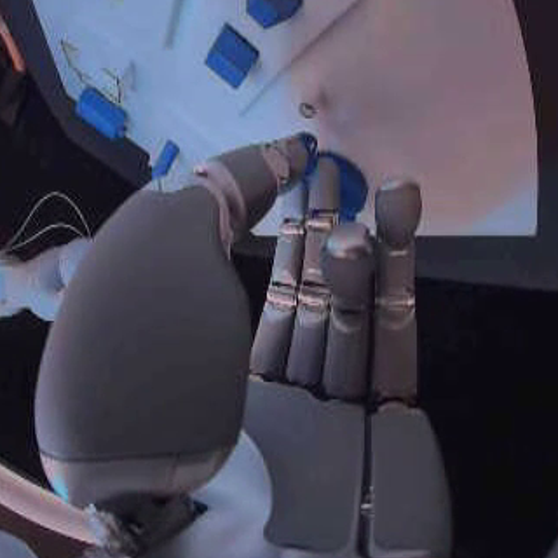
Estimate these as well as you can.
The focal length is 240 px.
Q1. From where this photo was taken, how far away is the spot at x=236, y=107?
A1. 0.148m

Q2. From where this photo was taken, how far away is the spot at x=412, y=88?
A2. 0.090m

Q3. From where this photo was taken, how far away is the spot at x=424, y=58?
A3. 0.075m

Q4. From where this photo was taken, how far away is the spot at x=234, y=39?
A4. 0.091m

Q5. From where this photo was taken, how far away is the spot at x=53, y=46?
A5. 0.123m

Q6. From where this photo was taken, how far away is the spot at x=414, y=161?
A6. 0.130m

